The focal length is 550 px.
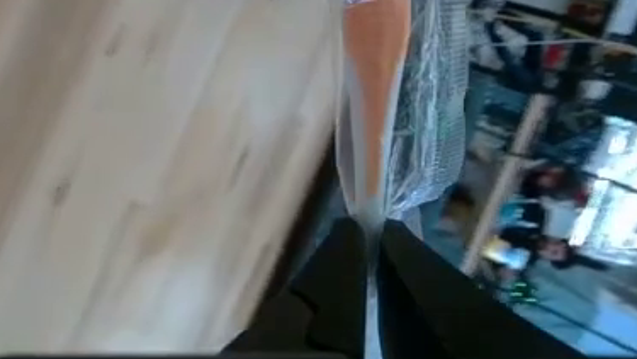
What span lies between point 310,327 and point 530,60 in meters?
3.751

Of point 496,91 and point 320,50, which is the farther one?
point 496,91

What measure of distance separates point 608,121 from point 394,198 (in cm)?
362.4

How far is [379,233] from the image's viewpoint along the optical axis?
99 millimetres

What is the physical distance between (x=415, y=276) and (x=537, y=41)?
378.0 cm

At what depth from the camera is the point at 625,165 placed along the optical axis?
12.594 feet

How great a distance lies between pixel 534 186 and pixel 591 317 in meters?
1.163

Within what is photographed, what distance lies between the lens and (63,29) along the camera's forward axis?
23.3 centimetres

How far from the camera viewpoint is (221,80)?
349 millimetres

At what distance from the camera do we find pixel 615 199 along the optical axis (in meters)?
3.822

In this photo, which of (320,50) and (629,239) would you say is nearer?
(320,50)

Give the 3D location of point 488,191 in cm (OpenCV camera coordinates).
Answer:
(97.4, 6.4, 317.3)

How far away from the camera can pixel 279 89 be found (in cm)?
41.7

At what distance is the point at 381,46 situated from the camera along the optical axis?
0.325ft

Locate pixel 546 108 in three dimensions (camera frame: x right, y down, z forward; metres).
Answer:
(1.322, -0.417, 3.180)

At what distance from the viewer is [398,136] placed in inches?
4.22

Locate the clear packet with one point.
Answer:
(371, 188)
